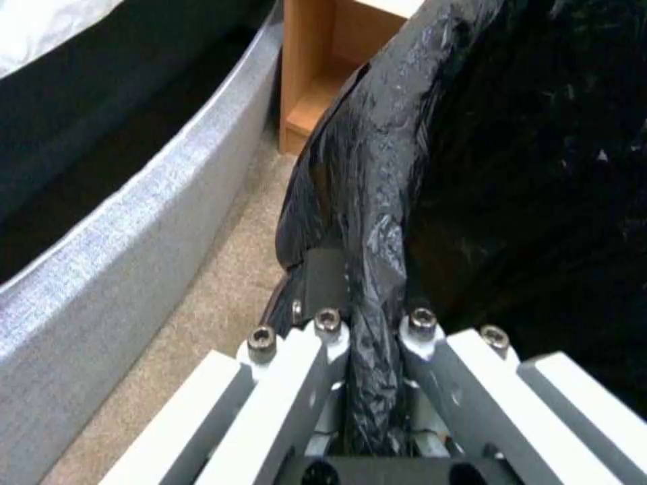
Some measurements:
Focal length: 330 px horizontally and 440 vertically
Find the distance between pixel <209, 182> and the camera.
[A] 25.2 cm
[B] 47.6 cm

B

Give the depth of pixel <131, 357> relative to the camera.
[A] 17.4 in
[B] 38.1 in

A

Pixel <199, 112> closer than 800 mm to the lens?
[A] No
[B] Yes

B

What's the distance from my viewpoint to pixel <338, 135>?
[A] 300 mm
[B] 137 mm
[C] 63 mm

B

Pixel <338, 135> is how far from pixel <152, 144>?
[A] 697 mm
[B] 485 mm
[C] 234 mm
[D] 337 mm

D

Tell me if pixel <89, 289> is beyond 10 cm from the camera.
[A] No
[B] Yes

B

